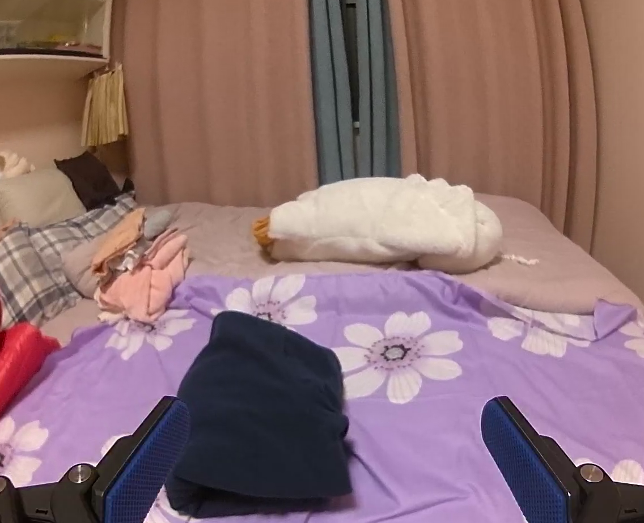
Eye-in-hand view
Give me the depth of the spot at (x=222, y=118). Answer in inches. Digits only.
57
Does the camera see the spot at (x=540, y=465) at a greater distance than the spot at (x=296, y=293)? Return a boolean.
false
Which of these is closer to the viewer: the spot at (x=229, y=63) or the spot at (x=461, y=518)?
spot at (x=461, y=518)
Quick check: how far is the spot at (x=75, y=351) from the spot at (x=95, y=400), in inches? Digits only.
9
